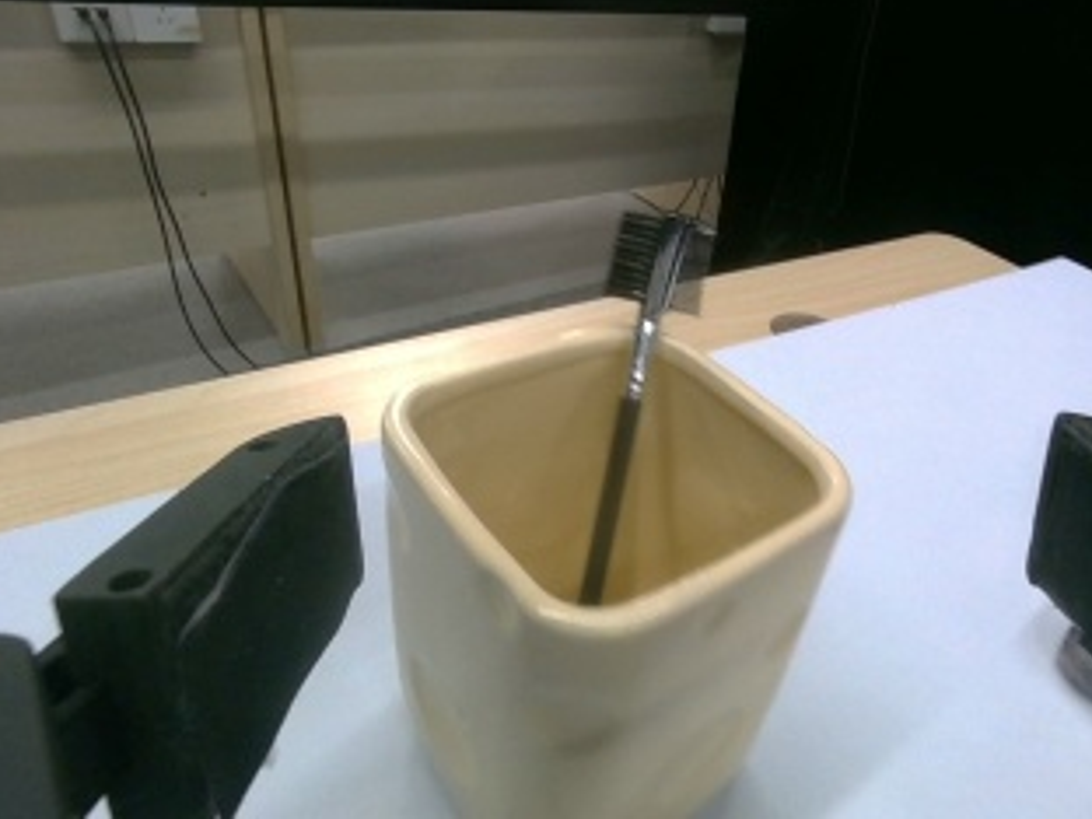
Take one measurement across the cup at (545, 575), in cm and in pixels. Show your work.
True span: about 9.3 cm
Opposite edges: (393, 575), (820, 575)
Span in the image = 820 - 393 = 427 px
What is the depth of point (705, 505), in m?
0.205
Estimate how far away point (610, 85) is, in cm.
157.7
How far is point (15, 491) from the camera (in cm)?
29.6
